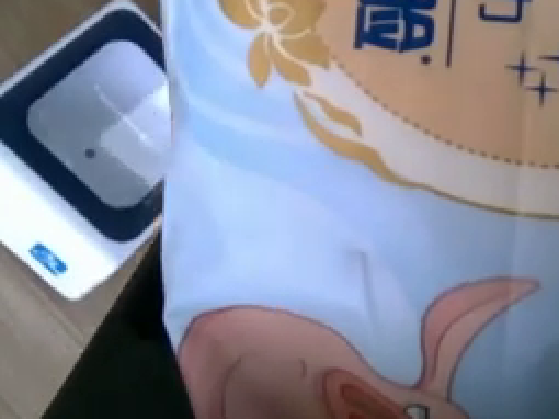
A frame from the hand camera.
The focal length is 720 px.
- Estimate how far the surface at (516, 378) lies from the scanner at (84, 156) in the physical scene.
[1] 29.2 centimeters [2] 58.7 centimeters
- 1
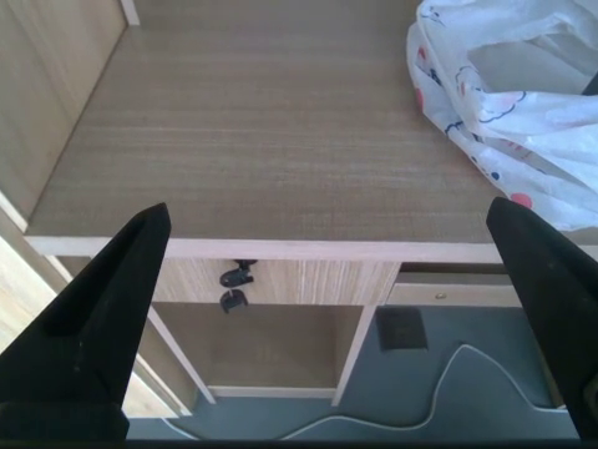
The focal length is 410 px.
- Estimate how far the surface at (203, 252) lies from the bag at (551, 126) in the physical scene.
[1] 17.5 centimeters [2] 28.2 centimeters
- 2
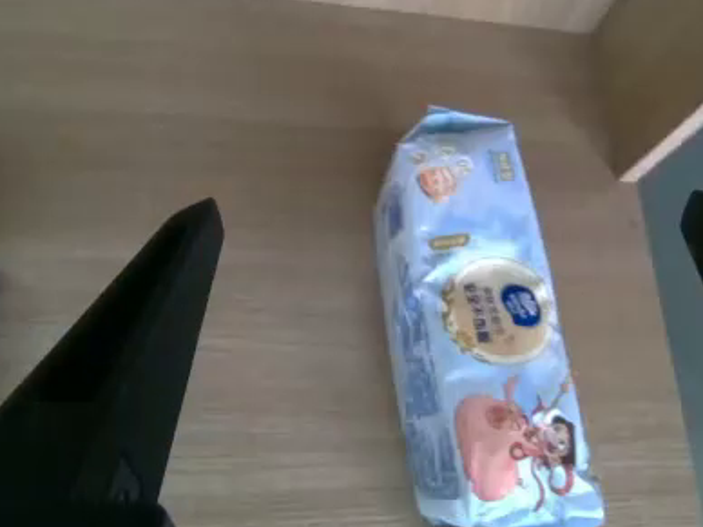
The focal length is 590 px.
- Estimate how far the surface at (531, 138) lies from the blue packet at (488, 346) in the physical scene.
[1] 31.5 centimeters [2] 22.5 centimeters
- 2
